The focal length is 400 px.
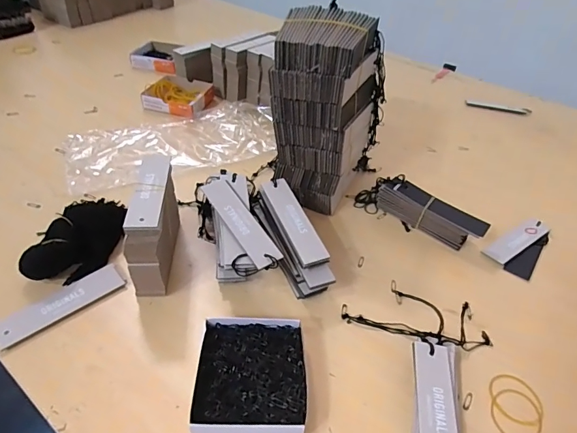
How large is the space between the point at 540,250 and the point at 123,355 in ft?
1.745

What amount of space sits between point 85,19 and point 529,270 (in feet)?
3.842

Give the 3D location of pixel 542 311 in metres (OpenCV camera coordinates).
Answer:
(0.298, 0.111, 0.466)

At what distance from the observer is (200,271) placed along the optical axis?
0.477 meters

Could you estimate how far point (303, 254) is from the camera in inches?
16.87

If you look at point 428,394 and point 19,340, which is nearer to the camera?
point 428,394

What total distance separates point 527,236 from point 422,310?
0.716 ft

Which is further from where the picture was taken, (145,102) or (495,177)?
(145,102)

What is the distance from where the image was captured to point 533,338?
43.4 centimetres

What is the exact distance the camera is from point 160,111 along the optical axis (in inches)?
29.20

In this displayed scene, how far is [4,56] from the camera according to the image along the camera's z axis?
86.9 centimetres

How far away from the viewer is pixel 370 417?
360 mm

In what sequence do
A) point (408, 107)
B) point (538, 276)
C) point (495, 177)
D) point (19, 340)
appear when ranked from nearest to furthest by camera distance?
1. point (19, 340)
2. point (538, 276)
3. point (495, 177)
4. point (408, 107)

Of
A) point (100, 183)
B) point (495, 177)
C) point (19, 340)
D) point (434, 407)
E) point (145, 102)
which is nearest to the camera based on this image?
point (434, 407)

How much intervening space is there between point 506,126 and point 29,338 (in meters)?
0.851

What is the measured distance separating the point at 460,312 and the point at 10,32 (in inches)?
44.94

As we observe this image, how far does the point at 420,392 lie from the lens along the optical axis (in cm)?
35.7

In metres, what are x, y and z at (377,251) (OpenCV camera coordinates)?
(0.117, 0.046, 0.522)

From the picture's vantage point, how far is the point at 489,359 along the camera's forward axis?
0.409m

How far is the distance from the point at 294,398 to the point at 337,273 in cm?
17.3

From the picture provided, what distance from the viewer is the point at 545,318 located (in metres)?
0.458

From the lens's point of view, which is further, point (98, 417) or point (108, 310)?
point (108, 310)

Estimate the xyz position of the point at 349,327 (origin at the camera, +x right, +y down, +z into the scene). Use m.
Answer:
(0.066, 0.120, 0.429)
